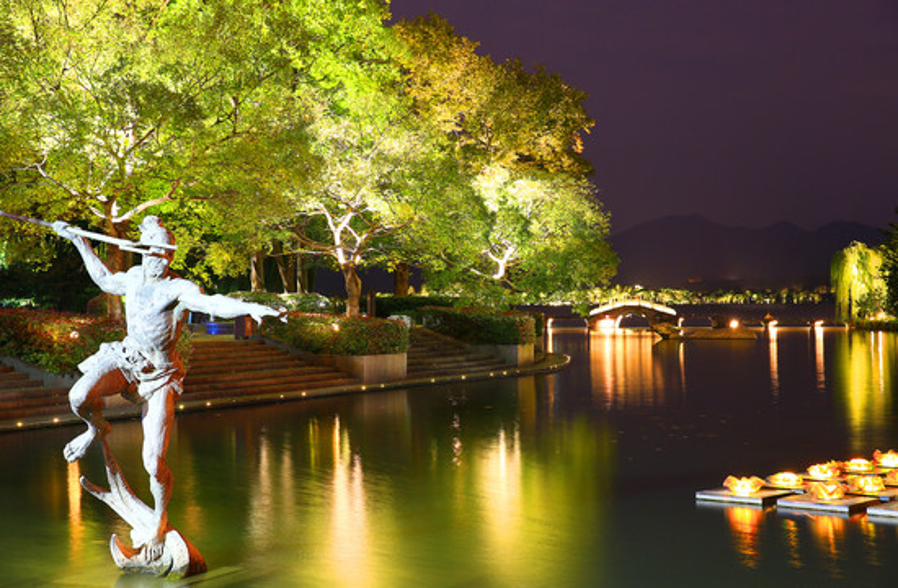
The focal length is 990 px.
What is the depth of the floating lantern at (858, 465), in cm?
1172.7
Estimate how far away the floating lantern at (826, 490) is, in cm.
1006.2
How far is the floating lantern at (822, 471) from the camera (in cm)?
1132.8
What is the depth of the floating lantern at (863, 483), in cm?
1041.4
